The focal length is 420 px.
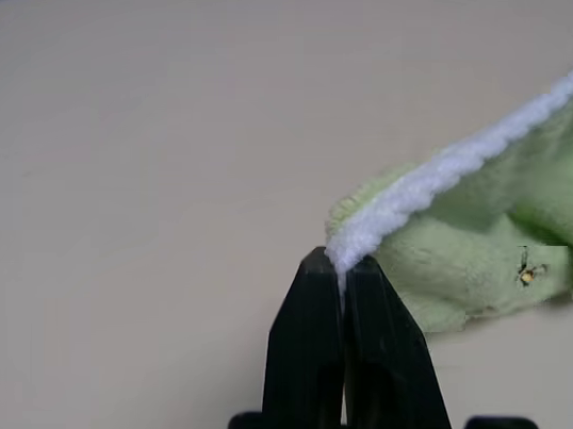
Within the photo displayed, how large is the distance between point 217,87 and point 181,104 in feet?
0.14

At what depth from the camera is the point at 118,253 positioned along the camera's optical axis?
0.31 meters

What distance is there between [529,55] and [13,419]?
0.51 m

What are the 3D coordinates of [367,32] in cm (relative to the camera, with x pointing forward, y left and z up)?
(48.6, -9.5, 21.2)

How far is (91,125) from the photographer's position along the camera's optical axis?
0.43 meters

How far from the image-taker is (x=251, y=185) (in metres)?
0.34

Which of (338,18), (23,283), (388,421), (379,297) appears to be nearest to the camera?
(388,421)

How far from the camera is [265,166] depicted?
1.148 feet

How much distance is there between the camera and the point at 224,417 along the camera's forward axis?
0.712ft

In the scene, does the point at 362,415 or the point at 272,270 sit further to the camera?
the point at 272,270

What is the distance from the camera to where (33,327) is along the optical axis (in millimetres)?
274

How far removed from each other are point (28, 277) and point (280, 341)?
0.29 m

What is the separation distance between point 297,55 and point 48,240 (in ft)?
1.03

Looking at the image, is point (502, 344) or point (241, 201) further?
point (241, 201)

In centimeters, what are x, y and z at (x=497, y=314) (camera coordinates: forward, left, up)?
(20.9, -10.7, -5.1)

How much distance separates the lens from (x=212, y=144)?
1.248 feet

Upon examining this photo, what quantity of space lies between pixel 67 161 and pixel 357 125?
0.884 feet

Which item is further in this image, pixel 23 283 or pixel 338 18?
pixel 338 18

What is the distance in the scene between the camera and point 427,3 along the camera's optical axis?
0.52 meters

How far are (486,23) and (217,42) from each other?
1.033ft

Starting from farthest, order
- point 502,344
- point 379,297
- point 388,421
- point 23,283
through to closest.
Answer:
point 23,283
point 502,344
point 379,297
point 388,421

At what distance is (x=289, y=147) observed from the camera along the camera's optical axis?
0.36 m

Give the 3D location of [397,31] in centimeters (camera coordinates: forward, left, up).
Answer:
(47.9, -12.8, 21.0)
